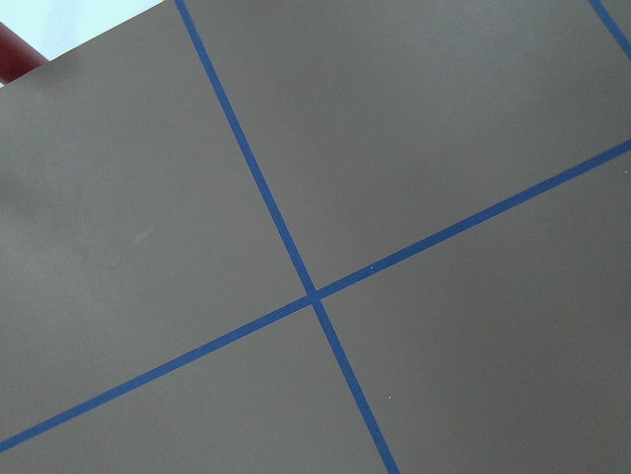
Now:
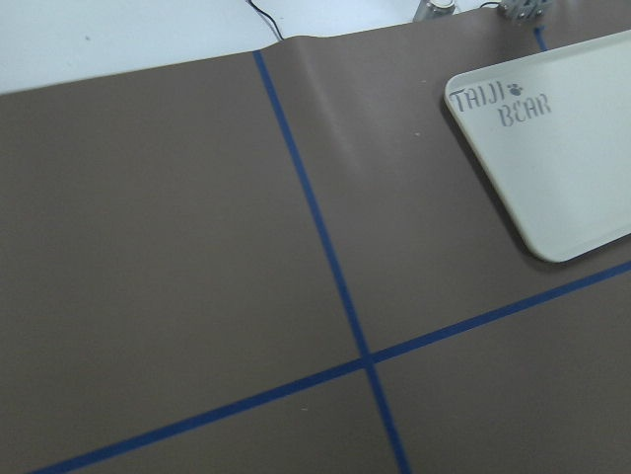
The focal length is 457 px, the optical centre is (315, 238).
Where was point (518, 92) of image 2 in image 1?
out of view
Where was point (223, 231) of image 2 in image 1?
[497, 29]
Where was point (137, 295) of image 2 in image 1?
[435, 101]
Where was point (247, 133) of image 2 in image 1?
out of view
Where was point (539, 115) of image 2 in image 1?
out of view
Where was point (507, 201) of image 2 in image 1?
out of view
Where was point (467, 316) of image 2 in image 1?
out of view
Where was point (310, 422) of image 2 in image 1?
[624, 184]
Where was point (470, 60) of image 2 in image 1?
out of view
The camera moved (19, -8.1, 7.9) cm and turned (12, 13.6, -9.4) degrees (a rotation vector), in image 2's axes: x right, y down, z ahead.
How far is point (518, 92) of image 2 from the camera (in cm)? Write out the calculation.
Match in image 1: out of view, so can't triangulate
Estimated depth ≈ 60.5 cm
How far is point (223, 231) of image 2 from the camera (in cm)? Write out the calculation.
Match in image 1: (497, 29)
Lens distortion: small
With the camera's turn undone = (497, 29) rotated by (-12, -13.6, 9.4) degrees = (393, 165)
Parallax in x = 393 − 223 = 170 px
Pixels from centre = 393 − 315 = 78 px
Depth = (focal length × move right − pixels from centre × move ahead) / parallax = (457 × 19 − 78 × 7.9) / 170 = (8683 − 616.2) / 170 = 8066.8 / 170 = 47.5 cm
